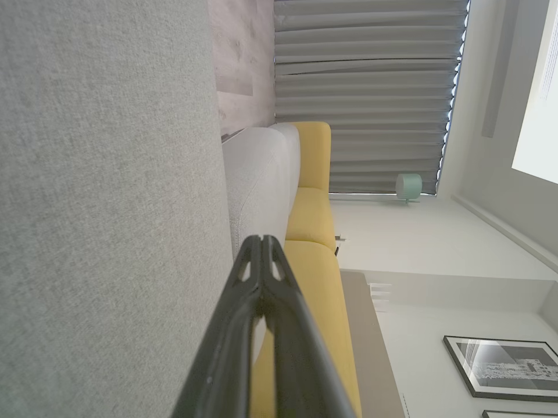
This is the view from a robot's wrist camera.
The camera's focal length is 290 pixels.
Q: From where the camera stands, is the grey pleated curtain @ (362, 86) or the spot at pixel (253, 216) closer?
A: Pretty sure it's the spot at pixel (253, 216).
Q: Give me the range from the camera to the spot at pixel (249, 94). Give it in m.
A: The camera is 2.105 m from the spot at pixel (249, 94).
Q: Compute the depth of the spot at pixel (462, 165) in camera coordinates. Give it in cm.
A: 348.7 cm.
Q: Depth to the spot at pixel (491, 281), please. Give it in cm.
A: 193.2 cm, roughly.
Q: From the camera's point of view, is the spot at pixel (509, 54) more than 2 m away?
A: yes
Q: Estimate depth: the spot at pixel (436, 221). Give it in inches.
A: Its depth is about 112.8 in.
